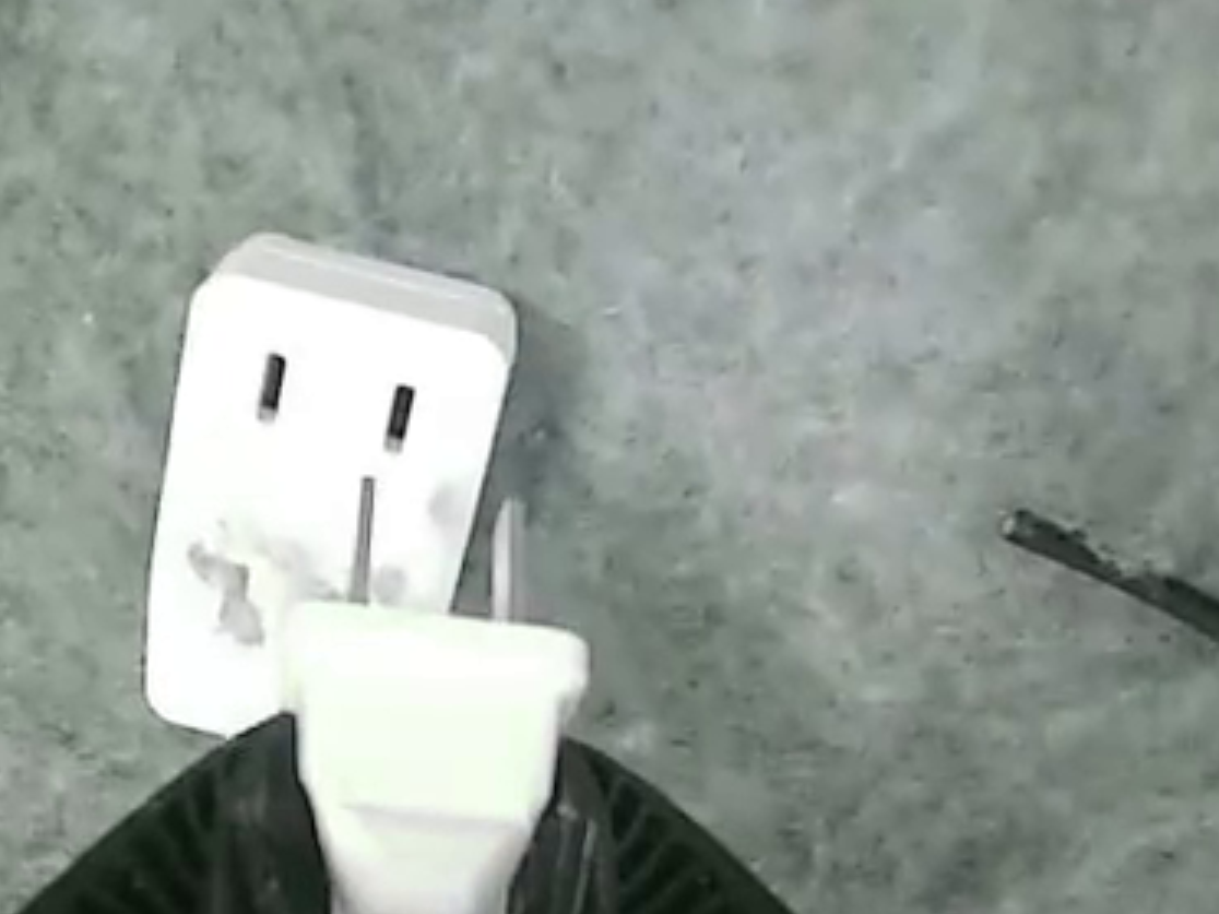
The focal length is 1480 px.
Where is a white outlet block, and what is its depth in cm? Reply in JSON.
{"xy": [339, 368], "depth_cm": 14.0}
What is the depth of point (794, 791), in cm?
18.0
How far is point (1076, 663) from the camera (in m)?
0.17
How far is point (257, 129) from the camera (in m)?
0.15
